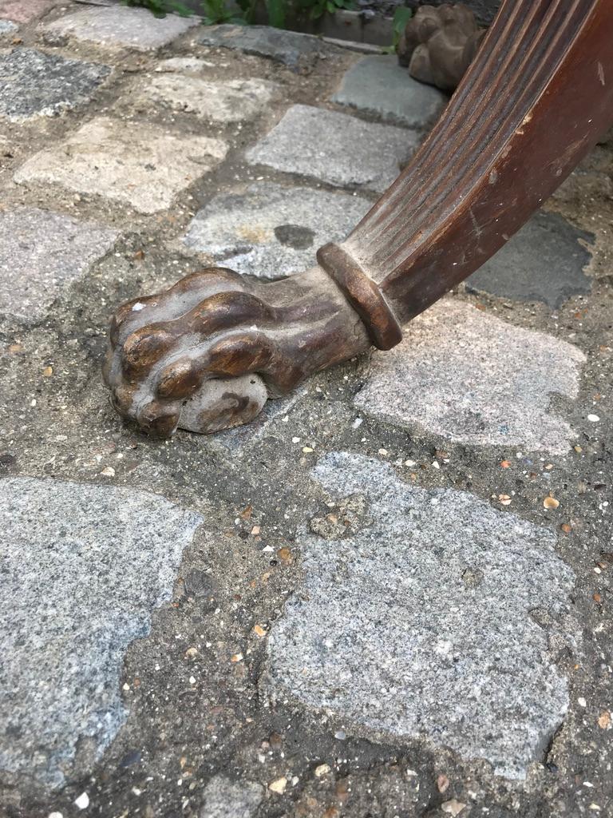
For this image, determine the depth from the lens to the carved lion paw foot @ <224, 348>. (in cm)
52.3cm
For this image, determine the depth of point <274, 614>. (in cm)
48.7cm
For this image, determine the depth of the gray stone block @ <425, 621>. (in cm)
48.6cm
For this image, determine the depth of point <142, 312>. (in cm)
53.3cm
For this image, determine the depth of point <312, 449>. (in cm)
55.6cm
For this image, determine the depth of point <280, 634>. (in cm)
48.0cm
